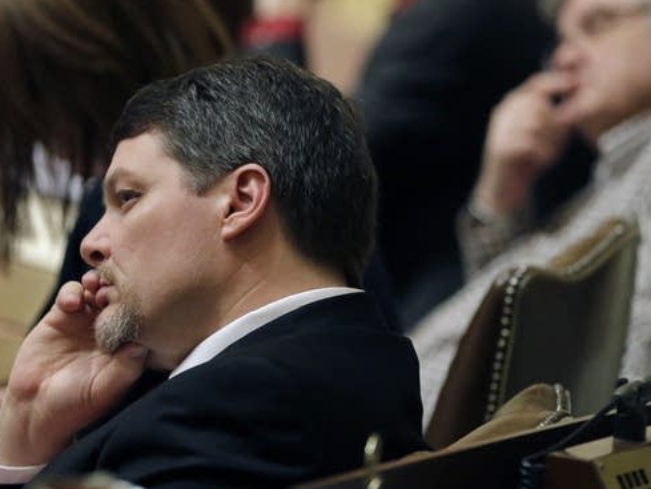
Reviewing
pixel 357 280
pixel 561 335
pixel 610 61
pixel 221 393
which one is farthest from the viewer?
pixel 610 61

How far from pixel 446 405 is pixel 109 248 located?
798 mm

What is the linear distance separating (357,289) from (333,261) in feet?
0.21

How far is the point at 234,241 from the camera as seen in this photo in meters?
3.37

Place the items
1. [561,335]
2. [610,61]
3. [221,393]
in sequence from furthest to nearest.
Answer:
[610,61], [561,335], [221,393]

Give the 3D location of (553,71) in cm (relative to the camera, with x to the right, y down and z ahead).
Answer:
(44, -33, 702)

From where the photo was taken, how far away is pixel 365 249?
3535mm

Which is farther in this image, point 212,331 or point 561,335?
point 561,335

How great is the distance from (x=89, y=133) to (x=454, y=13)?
2307mm

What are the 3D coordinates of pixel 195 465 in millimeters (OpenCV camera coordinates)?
(-106, 179, 2945)

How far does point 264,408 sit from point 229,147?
0.51 m

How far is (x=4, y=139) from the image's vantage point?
15.7 feet

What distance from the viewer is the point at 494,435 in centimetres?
349

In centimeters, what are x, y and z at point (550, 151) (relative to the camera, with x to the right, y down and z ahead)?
(39, -16, 640)

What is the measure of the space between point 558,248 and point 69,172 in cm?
147

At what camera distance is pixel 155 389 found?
321 centimetres

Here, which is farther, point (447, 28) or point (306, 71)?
point (447, 28)

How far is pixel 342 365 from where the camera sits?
122 inches

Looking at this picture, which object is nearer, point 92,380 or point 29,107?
point 92,380

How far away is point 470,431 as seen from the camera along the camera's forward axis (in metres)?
4.11

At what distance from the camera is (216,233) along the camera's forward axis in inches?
133

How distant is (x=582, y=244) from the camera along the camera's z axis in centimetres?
457

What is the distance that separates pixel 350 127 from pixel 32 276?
99.4 inches
